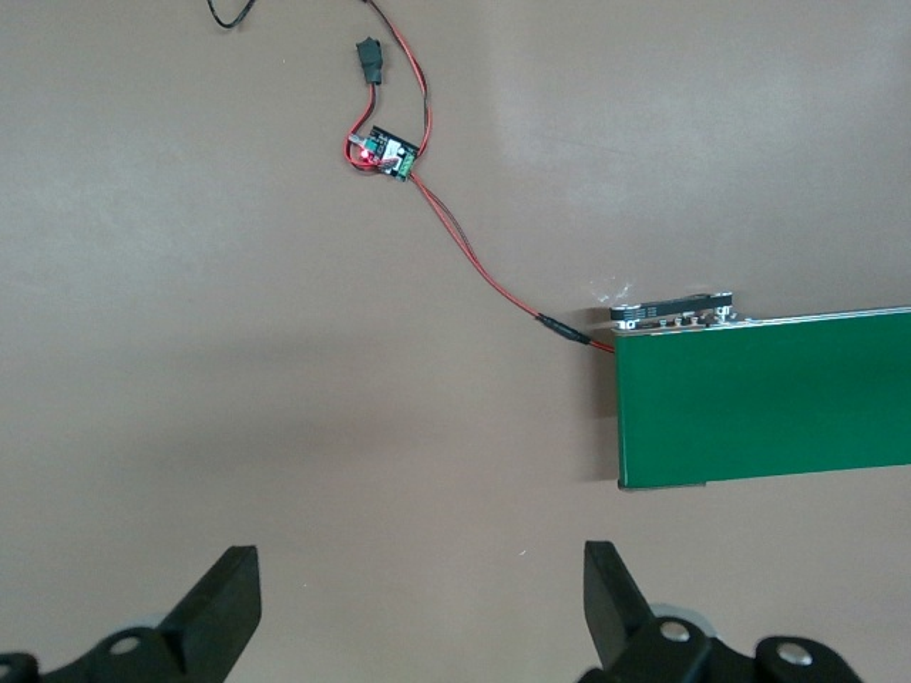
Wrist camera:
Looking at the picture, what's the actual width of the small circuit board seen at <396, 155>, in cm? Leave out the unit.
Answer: 5.0
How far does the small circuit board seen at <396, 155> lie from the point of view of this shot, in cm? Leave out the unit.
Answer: 52.6
